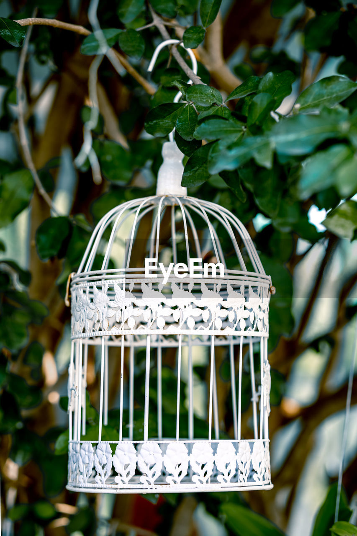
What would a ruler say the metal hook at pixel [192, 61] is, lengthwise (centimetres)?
7.8 cm
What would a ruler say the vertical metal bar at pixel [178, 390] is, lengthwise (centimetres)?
7.4 cm
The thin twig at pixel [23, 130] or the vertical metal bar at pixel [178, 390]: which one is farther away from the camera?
the thin twig
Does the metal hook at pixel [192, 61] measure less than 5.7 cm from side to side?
yes
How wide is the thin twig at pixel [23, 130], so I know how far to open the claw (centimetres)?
0.4 cm
